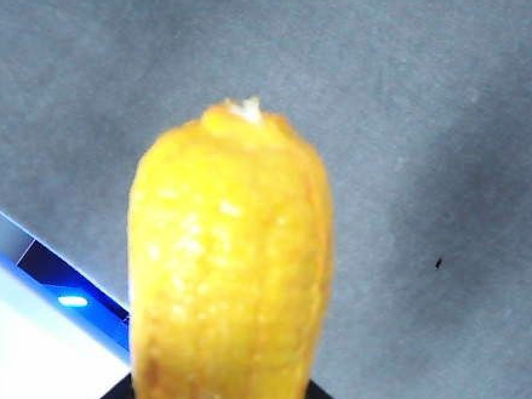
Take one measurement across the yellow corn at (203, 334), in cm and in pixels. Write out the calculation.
Physical size: about 3.6 cm
Edges: (131, 334), (317, 336)
Size in pixels = sqrt((317 - 131)^2 + (336 - 334)^2) = 186 px
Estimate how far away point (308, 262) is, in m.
0.096
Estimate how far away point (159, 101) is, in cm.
33.3
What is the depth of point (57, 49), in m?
0.338
